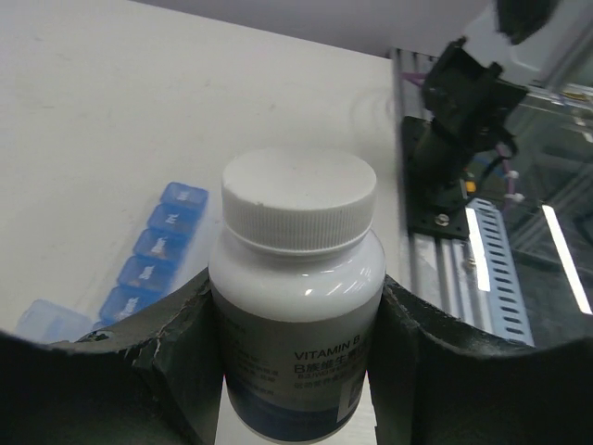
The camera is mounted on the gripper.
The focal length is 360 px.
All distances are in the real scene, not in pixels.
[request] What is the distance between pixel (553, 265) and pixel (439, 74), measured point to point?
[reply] 0.243 metres
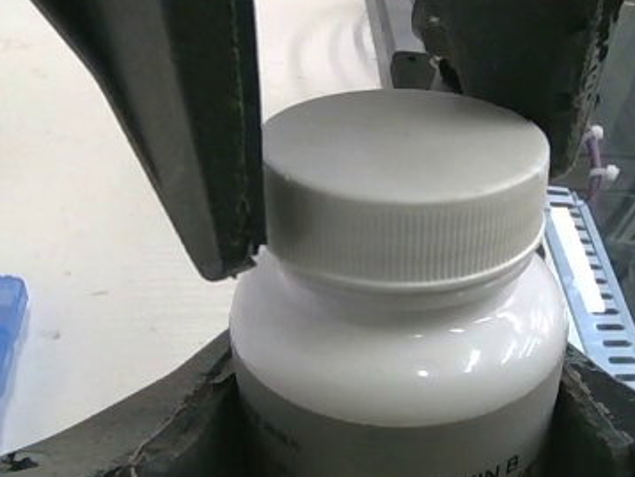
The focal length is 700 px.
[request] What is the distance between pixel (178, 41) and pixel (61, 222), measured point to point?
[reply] 0.345 metres
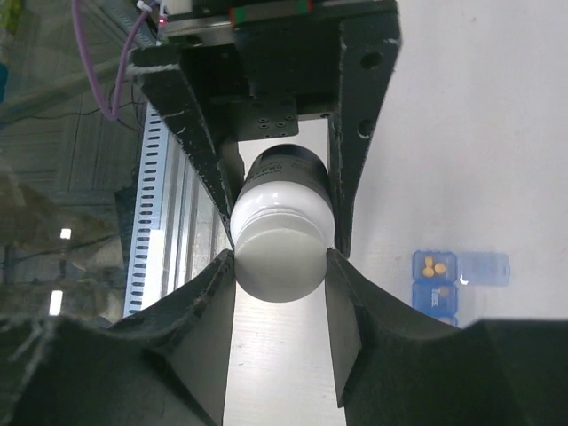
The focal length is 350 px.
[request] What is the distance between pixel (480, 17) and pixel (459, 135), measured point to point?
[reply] 0.136 metres
